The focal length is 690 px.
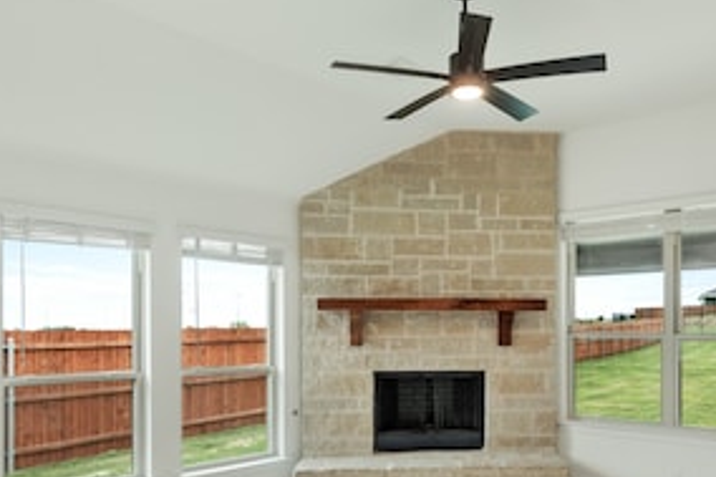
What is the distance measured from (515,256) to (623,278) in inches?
34.9

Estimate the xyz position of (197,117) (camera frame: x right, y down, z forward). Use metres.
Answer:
(-0.97, -0.73, 4.62)

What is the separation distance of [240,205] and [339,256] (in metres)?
0.87

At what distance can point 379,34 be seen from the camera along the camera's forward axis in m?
3.87

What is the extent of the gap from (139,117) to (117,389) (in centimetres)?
181

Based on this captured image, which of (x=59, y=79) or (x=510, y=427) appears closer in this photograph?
(x=59, y=79)

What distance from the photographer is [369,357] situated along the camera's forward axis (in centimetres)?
562

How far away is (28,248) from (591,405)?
13.7 feet

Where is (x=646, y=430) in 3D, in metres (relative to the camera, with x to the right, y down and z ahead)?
(2.21, 1.46, 4.92)

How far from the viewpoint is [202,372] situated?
5214mm

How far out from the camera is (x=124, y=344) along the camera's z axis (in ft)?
16.0

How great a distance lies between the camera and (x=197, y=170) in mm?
5072

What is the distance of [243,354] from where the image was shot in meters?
5.54

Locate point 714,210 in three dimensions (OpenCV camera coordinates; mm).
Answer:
(2571, -193, 4750)

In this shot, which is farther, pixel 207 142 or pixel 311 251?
pixel 311 251

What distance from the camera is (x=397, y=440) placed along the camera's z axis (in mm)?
5546

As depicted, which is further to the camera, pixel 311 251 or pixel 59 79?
pixel 311 251

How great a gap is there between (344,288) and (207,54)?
7.30ft

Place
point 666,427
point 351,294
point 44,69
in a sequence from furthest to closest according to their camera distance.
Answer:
point 351,294 → point 666,427 → point 44,69

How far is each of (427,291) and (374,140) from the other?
4.18 feet

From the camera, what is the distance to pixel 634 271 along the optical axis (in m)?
5.26

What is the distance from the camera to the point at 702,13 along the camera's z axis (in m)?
3.52

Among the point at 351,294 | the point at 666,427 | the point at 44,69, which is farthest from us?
the point at 351,294
